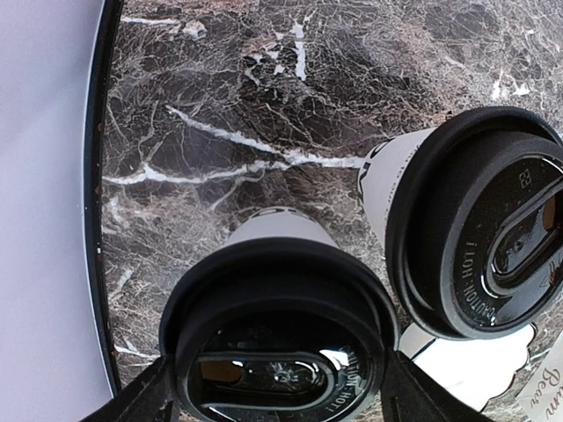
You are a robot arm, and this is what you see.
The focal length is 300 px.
Operator: Please tell me the depth of pixel <173, 350> as seen from the camera. Tell me briefly.
Robot: 94 mm, roughly.
Operator: What depth would a depth sensor at the camera report for pixel <478, 356>? Tell me briefly.
Robot: About 209 mm from the camera.
Operator: Could you estimate how far pixel <149, 263> is from the camera? Tell me briefly.
Robot: Roughly 214 mm from the viewpoint.
Operator: Can you measure pixel <508, 27> to pixel <347, 27>? Tell me briefly.
Robot: Approximately 139 mm.
Operator: Work out whether pixel <444, 289> or pixel <347, 27> is the more distant one. Answer in a sentence.
Robot: Pixel <347, 27> is the farther one.
Operator: What's the depth to pixel <508, 27>? Answer in a sentence.
Robot: It's roughly 154 mm from the lens.
